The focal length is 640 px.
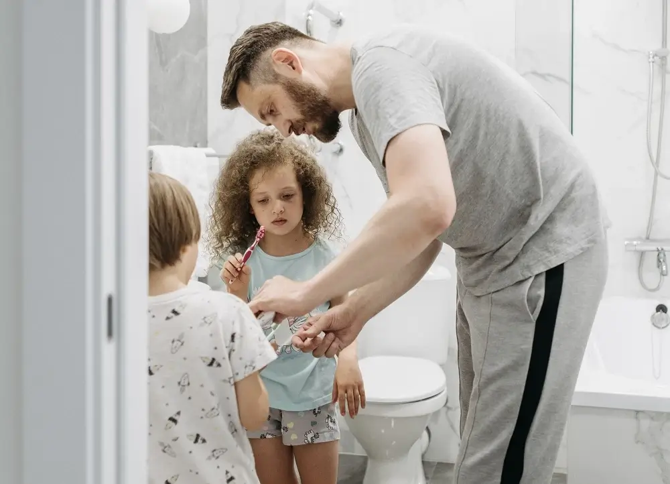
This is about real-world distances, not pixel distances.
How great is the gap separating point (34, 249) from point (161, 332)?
0.93ft

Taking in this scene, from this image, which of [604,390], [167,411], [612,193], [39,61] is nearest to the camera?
[39,61]

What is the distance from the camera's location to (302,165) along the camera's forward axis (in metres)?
1.37

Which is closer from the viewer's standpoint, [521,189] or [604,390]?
[521,189]

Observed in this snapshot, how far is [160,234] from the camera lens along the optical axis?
2.81 ft

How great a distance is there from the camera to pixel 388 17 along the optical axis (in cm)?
215

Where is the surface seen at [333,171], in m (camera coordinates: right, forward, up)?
(-0.01, 2.04, 0.23)

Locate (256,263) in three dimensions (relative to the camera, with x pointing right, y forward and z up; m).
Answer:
(-0.15, 1.24, -0.04)

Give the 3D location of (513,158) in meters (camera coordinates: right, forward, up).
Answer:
(0.28, 1.01, 0.13)

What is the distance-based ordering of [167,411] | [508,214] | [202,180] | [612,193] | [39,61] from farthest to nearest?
[612,193] → [202,180] → [508,214] → [167,411] → [39,61]

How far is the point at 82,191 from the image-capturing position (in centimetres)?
59

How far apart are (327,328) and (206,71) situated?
0.65 m

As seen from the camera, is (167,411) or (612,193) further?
(612,193)

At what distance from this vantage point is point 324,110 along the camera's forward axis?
3.64ft

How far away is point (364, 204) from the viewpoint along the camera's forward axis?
6.88ft

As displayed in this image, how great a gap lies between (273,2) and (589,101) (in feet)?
4.02

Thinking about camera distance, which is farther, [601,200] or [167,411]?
[601,200]

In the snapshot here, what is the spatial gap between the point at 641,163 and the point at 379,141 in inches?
69.9

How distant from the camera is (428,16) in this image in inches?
84.7

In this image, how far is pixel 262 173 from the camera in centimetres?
129

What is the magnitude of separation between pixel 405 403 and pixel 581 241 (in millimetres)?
871

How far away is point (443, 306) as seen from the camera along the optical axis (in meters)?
2.09

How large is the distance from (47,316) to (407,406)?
129 centimetres
